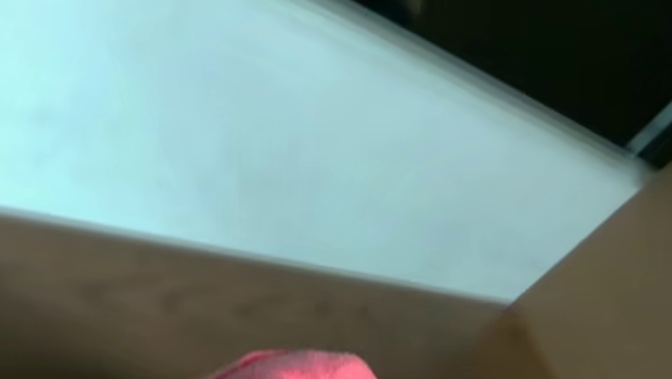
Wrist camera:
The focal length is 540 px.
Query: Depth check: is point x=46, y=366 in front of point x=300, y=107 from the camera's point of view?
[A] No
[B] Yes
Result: B
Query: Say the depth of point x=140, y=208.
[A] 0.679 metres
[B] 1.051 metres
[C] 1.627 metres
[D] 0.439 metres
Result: A
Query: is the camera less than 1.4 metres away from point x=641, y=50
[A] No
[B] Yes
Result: B
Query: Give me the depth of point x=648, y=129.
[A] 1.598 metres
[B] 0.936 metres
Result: B
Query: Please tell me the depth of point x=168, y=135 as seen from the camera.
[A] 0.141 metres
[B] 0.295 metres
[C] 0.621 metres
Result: C
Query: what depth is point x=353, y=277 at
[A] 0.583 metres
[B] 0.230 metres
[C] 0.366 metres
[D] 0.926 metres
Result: D
